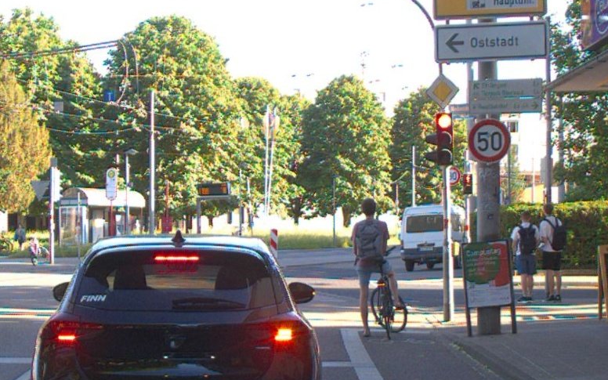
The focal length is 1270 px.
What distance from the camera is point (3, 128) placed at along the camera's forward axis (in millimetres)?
63271

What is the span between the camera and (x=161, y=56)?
241 ft

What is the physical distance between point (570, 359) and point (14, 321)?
9.33 meters

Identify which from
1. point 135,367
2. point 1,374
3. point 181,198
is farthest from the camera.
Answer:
point 181,198

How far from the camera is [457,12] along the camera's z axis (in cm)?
1779

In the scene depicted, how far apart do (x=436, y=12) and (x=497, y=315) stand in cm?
592

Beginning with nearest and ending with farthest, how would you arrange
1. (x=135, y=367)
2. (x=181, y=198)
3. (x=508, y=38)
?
(x=135, y=367), (x=508, y=38), (x=181, y=198)

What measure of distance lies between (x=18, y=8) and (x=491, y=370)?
66.4 metres

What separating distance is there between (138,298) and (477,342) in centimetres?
953

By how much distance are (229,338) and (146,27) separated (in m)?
69.8

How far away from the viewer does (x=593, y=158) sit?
1666 inches

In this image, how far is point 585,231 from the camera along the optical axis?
122ft

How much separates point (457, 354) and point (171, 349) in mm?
8935

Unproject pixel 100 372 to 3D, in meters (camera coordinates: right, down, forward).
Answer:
(-1.12, 0.96, 6.86)

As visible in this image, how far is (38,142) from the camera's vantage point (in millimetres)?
62893

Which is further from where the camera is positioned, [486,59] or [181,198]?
[181,198]

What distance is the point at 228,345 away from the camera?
6949mm

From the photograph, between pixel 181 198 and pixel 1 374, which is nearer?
pixel 1 374

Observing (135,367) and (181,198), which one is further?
(181,198)

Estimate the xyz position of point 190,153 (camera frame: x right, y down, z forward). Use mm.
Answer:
(-6909, -2060, 76374)

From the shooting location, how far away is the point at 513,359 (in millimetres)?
13546

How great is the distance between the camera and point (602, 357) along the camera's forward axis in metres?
13.4

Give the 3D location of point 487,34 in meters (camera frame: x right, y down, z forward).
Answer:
(2.53, -2.05, 17.75)
